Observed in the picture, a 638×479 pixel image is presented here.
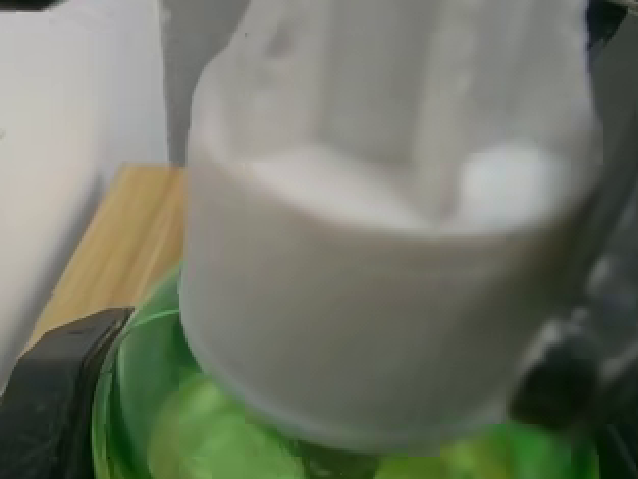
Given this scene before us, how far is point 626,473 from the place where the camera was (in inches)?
2.57

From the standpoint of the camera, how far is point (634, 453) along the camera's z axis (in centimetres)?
6.6

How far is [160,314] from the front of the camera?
0.068 meters

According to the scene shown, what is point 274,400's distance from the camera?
5.7 centimetres

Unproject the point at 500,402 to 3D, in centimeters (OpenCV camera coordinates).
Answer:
(1.3, 1.2, 5.8)

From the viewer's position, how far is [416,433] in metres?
0.057

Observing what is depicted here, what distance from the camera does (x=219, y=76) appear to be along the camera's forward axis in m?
0.055

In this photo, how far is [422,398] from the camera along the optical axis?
0.055 metres

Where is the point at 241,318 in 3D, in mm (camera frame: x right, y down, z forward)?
(-5, 5, 55)

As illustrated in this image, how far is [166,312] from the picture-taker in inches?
2.65

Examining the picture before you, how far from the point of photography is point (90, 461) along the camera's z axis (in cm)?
6.5

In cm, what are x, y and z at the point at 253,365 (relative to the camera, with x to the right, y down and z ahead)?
(-0.5, 0.9, 5.6)
